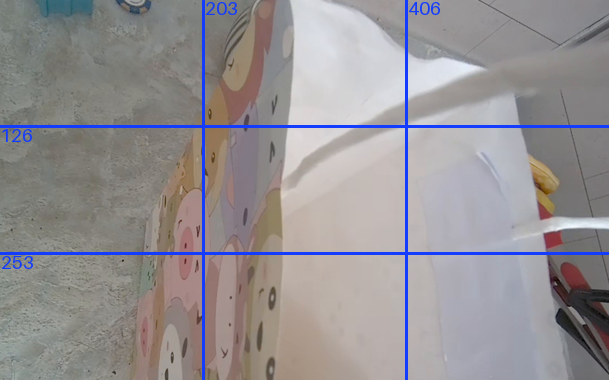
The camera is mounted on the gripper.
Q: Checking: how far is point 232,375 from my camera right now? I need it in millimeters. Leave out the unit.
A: 92
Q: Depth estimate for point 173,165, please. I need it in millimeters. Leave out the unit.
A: 364
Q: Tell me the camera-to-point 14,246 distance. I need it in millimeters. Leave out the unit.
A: 265
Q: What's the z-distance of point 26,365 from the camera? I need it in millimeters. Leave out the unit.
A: 244
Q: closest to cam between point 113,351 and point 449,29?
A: point 113,351
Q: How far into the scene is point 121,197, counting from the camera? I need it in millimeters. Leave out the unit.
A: 325
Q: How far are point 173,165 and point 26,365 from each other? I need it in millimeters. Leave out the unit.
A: 205
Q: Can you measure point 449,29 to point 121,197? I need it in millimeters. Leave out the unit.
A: 651
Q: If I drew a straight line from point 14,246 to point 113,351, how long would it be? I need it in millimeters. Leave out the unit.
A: 113
